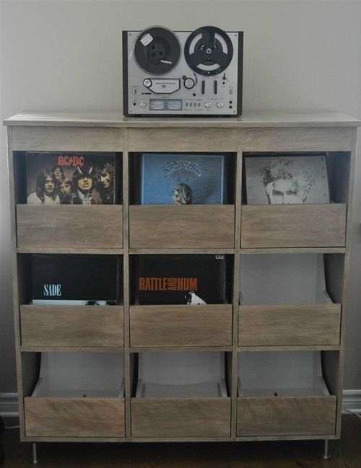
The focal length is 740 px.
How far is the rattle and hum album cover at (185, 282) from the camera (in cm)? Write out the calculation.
Opposite edges: (131, 279), (226, 279)
Physical size ~ 30.5 cm
Size in the image = 226 - 131 = 95 px
Distance from the camera = focal length * physical size / size in the image = 740 * 30.5 / 95 = 237.6 cm
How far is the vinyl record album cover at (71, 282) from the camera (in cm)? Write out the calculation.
Opposite edges: (31, 279), (122, 279)
Physical size ~ 29.1 cm
Size in the image = 122 - 31 = 91 px
Distance from the camera = focal length * physical size / size in the image = 740 * 29.1 / 91 = 236.6 cm
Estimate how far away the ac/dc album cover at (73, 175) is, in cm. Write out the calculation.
Opposite edges: (25, 177), (121, 177)
Physical size ~ 29.8 cm
Size in the image = 121 - 25 = 96 px
Distance from the camera = focal length * physical size / size in the image = 740 * 29.8 / 96 = 229.7 cm
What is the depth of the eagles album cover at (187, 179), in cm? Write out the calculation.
Opposite edges: (140, 178), (225, 178)
Physical size ~ 26.7 cm
Size in the image = 225 - 140 = 85 px
Distance from the camera = focal length * physical size / size in the image = 740 * 26.7 / 85 = 232.4 cm
